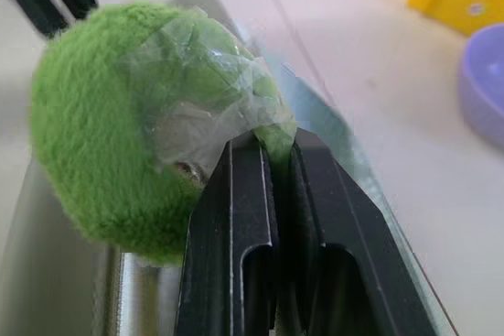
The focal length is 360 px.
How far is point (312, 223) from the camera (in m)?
0.061
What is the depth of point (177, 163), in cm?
8.6
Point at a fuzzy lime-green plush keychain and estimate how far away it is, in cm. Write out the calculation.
Position in the image: (101, 149)
Edge pixels: (62, 204), (234, 36)
Size in pixels = sqrt((234 - 62)^2 + (204 - 36)^2) = 240 px
Actual size: about 5.8 cm
Distance from the camera = focal length * actual size / size in pixels = 360 * 5.8 / 240 = 8.7 cm
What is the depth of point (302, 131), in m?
0.086
